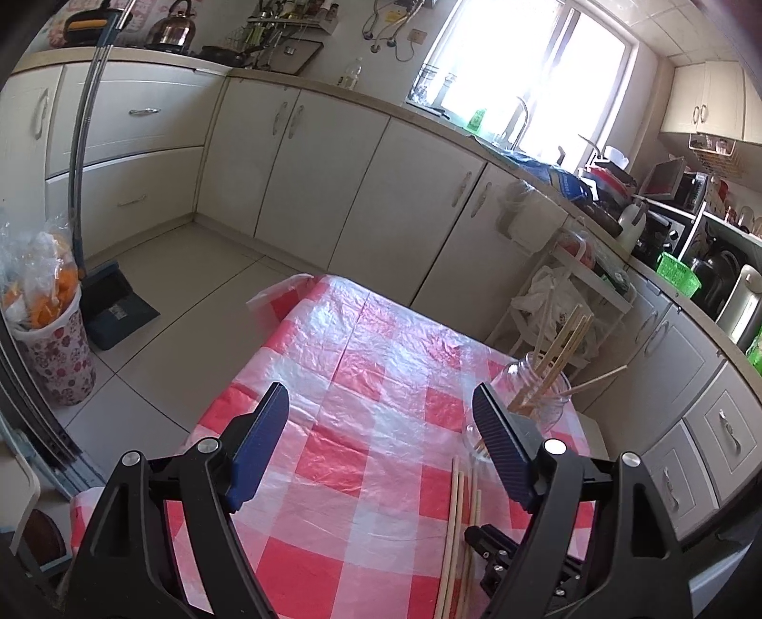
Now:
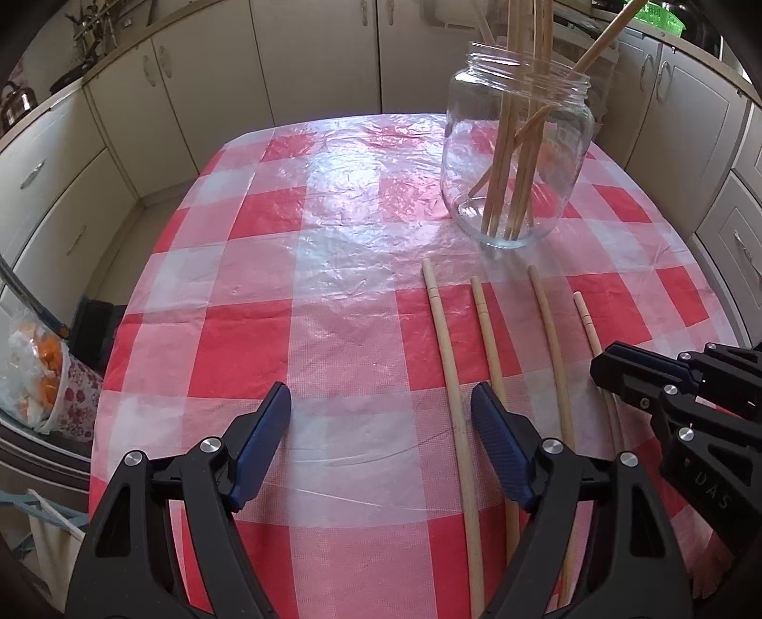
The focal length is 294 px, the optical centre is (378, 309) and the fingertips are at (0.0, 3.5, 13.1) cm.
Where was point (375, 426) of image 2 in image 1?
[398, 525]
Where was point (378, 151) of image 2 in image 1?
[431, 360]
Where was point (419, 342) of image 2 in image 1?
[426, 494]
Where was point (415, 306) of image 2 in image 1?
[428, 476]
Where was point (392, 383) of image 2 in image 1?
[411, 508]
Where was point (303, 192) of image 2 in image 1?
[382, 371]
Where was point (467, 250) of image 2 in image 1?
[462, 455]
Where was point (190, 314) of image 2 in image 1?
[300, 420]
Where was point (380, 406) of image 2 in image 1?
[403, 517]
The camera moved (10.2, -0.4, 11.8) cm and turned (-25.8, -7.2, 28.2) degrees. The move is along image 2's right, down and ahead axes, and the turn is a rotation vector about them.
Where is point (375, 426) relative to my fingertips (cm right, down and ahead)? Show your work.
Same point in image 1: (398, 525)
Lens distortion: too large to triangulate
Estimated depth ≈ 11.7 cm
Right of the camera ≈ -0.1 cm
Down from the camera ≈ 4.9 cm
From the fingertips = (right, down, depth) - fingertips = (-0.1, 4.9, 11.7) - (0.0, 3.5, 13.1) = (-0.1, 1.4, -1.4) cm
Between the fingers? maybe
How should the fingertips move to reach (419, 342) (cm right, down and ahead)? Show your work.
Same point in image 1: (426, 494)
Lens distortion: too large to triangulate
Estimated depth ≈ 14.0 cm
Right of the camera = (x - centre x) × depth / focal length = (419 - 378) × 14.0 / 294 = 2.0 cm
Down from the camera = (y - centre y) × depth / focal length = (342 - 309) × 14.0 / 294 = 1.6 cm
From the fingertips = (right, down, depth) - fingertips = (2.0, 1.6, 14.0) - (0.0, 3.5, 13.1) = (2.0, -1.9, 0.9) cm
Between the fingers? maybe
